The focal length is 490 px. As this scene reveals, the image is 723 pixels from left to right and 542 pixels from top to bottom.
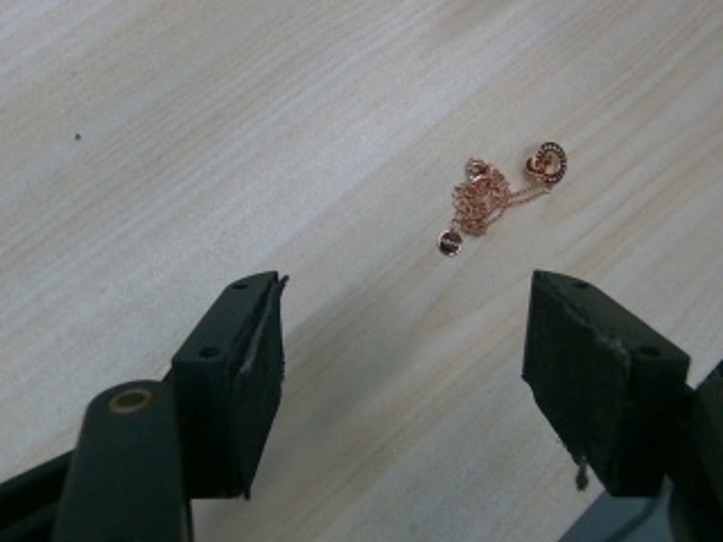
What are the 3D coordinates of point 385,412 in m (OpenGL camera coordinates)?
(0.006, -0.038, -0.131)

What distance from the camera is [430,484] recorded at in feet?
0.423

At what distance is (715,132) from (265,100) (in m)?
0.143

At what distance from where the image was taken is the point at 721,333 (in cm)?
14.5

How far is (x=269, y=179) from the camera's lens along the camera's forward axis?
138mm

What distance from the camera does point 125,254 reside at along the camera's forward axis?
130 mm

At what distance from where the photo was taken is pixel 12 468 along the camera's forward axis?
119mm

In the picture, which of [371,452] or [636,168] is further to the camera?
[636,168]

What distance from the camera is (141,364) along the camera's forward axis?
12.6 cm

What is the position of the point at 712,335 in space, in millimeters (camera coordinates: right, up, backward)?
(105, -19, -145)

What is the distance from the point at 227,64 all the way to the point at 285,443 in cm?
10.8

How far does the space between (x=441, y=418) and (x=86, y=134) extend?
0.407 feet

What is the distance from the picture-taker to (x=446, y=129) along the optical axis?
14.6 centimetres

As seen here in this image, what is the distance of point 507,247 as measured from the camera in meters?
0.142

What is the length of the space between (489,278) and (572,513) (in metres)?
0.068

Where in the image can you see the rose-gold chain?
(495,197)

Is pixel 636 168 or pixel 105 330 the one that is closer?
pixel 105 330
